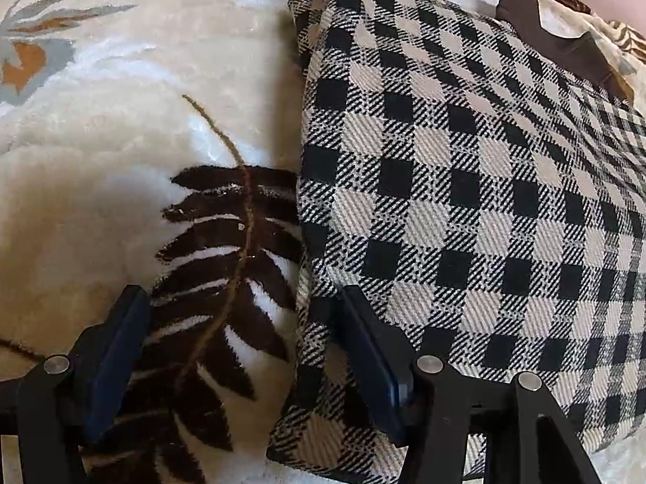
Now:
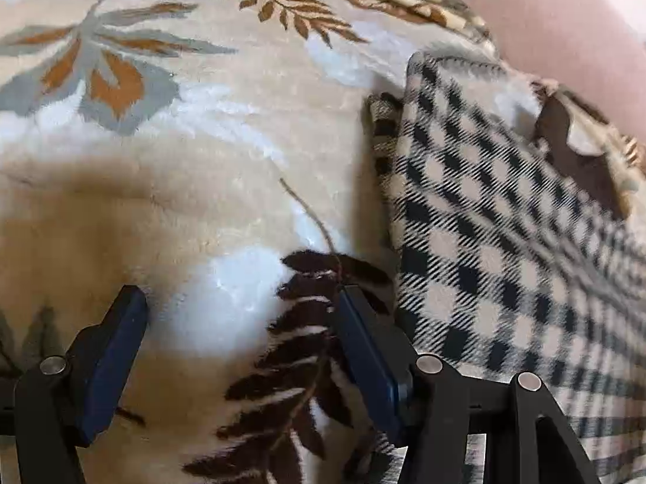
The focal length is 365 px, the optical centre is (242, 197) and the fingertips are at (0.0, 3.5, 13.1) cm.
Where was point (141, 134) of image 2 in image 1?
[36, 96]
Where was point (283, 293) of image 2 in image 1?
[174, 215]
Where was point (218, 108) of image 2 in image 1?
[110, 55]
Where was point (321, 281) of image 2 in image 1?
[226, 197]
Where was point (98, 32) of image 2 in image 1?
[11, 28]
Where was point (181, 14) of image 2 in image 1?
out of view
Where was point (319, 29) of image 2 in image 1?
out of view
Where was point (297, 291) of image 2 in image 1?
[193, 211]
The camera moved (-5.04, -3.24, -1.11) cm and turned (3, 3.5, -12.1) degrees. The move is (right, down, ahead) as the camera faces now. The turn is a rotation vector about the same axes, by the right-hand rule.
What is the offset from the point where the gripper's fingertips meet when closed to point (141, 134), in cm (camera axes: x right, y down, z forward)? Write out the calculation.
In image 1: (36, 96)
Lens distortion: too large to triangulate
Estimated depth ~ 16.0 cm
Right of the camera ~ -4.6 cm
Down from the camera ~ -2.9 cm
From the fingertips = (right, down, depth) - fingertips = (-4.6, -2.9, 16.0) - (0.0, 3.5, 13.1) = (-4.6, -6.4, 2.9) cm
Between the fingers? no
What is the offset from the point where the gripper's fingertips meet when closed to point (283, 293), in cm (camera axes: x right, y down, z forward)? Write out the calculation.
In image 1: (174, 215)
Lens distortion: small
Corrected for the turn = (174, 215) rotated by (-3, -3.5, 12.1) degrees = (146, 217)
Shift in x = 146 - 283 = -137 px
Pixels from centre = 146 - 242 = -96 px
Depth = (focal length * move right - pixels from centre * move ahead) / shift = (365 * (-5.04) - (-96) * (-1.11)) / (-137) = (-1839.6 - 106.56) / (-137) = -1946.16 / (-137) = 14.2 cm
Right of the camera = (x - centre x) * depth / focal length = (283 - 242) * 14.2 / 365 = 1.6 cm
Down from the camera = (y - centre y) * depth / focal length = (293 - 197) * 14.2 / 365 = 3.7 cm
From the fingertips = (right, down, depth) - fingertips = (1.6, 3.7, 14.2) - (0.0, 3.5, 13.1) = (1.6, 0.2, 1.1) cm
Between the fingers? maybe
